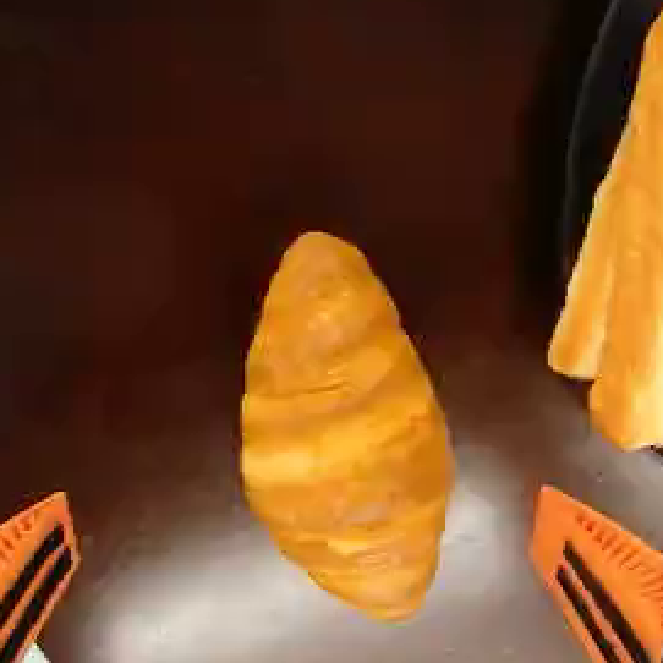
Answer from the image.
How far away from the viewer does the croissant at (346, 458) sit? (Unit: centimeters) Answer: I'd estimate 16.8 cm.
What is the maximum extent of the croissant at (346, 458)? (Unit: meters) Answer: I make the croissant at (346, 458) about 0.115 m.
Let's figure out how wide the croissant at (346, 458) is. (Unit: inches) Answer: The croissant at (346, 458): about 2.5 in.
